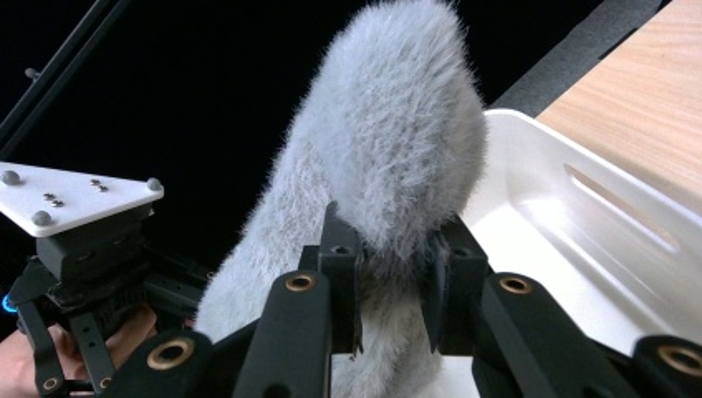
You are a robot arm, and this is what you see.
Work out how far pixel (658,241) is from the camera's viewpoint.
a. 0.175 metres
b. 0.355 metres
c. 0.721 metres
a
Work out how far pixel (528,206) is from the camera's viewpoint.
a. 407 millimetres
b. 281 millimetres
b
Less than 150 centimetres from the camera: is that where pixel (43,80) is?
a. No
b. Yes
b
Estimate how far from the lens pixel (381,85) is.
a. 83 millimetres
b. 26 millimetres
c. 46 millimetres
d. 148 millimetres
a
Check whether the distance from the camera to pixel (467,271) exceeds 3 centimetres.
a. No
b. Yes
b
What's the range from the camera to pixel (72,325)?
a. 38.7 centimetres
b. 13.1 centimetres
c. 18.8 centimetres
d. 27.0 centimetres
c
